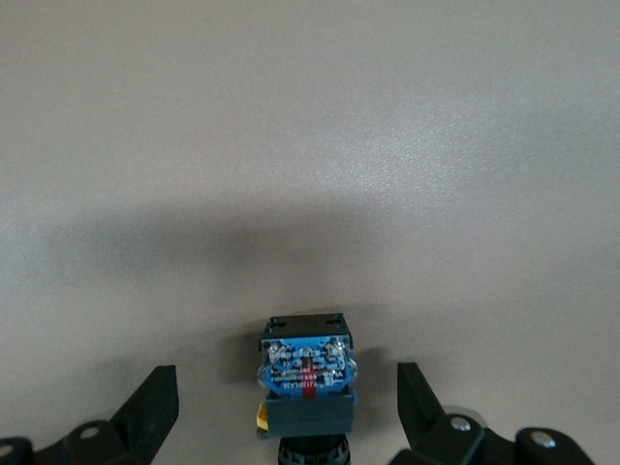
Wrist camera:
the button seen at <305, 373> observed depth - 5.4 inches
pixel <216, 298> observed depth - 6.5 inches
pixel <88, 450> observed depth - 3.8 inches
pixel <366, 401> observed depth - 6.6 inches
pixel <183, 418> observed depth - 6.7 inches
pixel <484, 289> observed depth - 6.4 inches
